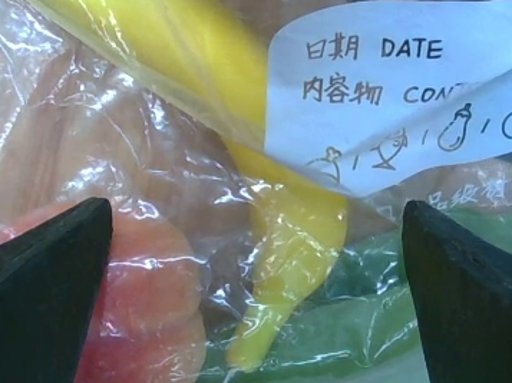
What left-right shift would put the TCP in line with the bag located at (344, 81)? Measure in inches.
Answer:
0.9 in right
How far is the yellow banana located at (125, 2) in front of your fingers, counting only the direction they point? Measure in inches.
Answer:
2.2 in
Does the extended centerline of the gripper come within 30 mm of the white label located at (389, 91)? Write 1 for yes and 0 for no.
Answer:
0
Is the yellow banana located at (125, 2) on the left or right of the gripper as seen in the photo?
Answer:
left
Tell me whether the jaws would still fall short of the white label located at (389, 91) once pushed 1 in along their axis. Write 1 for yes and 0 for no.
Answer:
0
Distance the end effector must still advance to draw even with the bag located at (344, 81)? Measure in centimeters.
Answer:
1.3 cm
